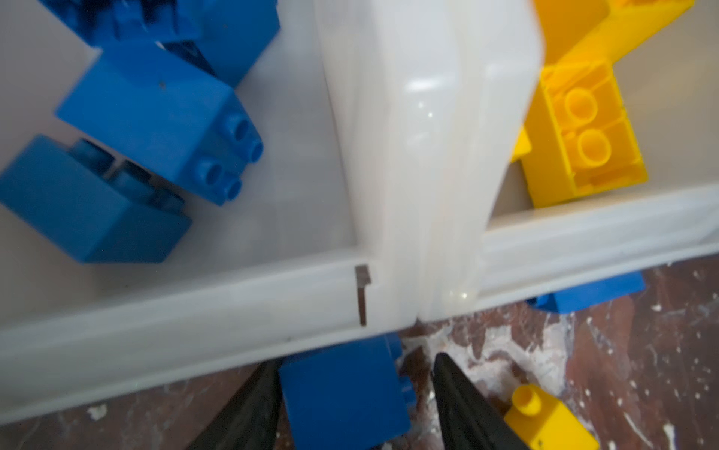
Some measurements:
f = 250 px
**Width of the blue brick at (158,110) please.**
I'd put it at 1.2 in.

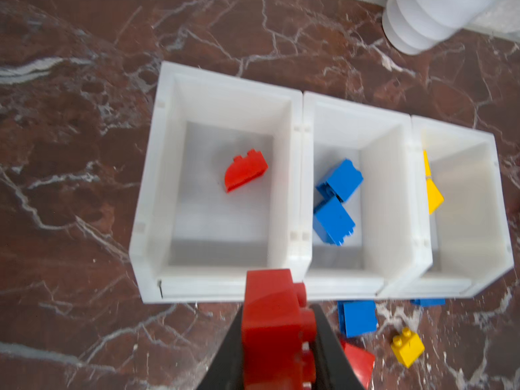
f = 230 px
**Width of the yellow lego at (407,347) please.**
I'd put it at 1.4 in.

